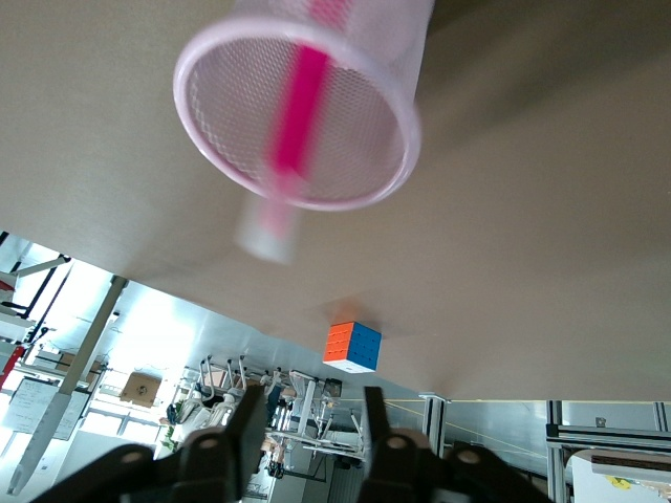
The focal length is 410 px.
[INFO] sensor-to-magenta-pink marker at (299,105) distance: 6.2 in.
[INFO] depth of the pale pink cup at (367,64): 4.3 in.
[INFO] pixel (623,112) distance from viewpoint: 8.6 in.
[INFO] pixel (474,71) depth from viewpoint: 8.4 in.
[INFO] distance camera to pixel (219,188): 14.4 in.
